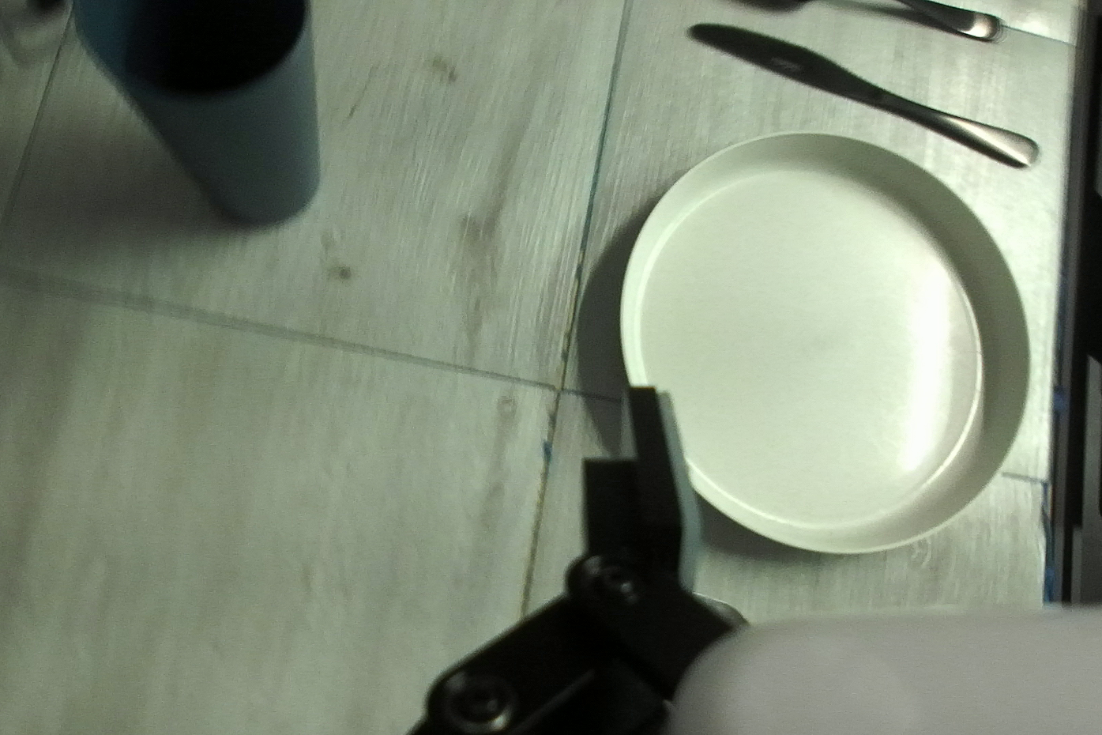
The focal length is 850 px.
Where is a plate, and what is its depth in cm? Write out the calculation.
Pixel: (821, 312)
Edge pixels: (717, 153), (940, 524)
Span in pixels = √((940 − 717)² + (524 − 153)²) = 433 px
Actual span ≈ 25.0 cm
Depth = focal length × actual span / span in pixels = 850 × 25.0 / 433 = 49.1 cm
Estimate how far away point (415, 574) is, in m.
0.452
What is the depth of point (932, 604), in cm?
49.0
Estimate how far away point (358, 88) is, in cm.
49.3
